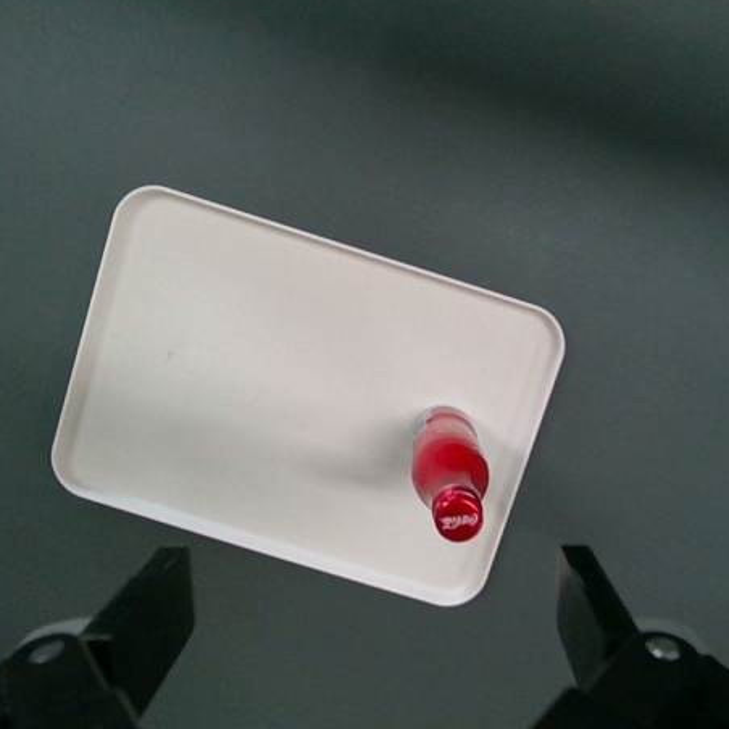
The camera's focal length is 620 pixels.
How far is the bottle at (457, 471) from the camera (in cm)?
41.1
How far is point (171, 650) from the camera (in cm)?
12.8
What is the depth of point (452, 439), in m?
0.425
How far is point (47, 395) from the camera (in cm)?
51.1
